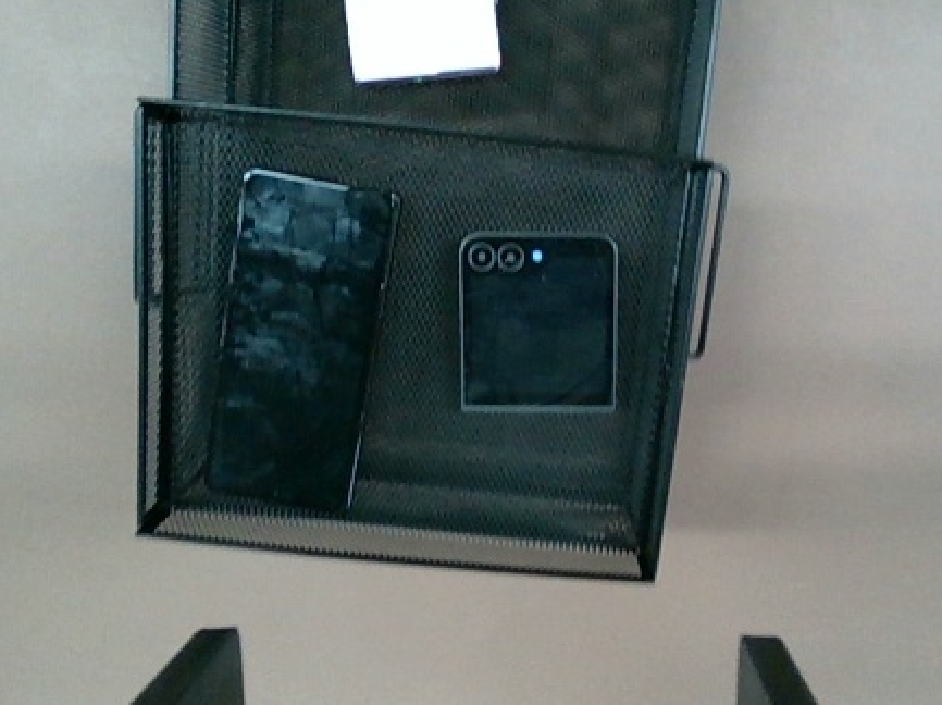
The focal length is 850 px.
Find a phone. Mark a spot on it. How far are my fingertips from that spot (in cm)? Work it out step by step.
Where the fingertips would meet: at (498, 656), depth ≈ 16.4 cm
Phone: at (314, 242), depth ≈ 38.0 cm
Ahead = object depth − fingertip depth = 38.0 − 16.4 = 21.6 cm
Right of the fingertips ≈ -9.7 cm
Down from the fingertips ≈ -10.8 cm
Straight-line distance = √(ahead² + right² + down²) = √(21.6² + (-9.7)² + (-10.8)²) = 26.0 cm
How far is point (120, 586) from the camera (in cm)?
55.9
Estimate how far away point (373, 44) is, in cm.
41.7
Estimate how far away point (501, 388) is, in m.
0.392
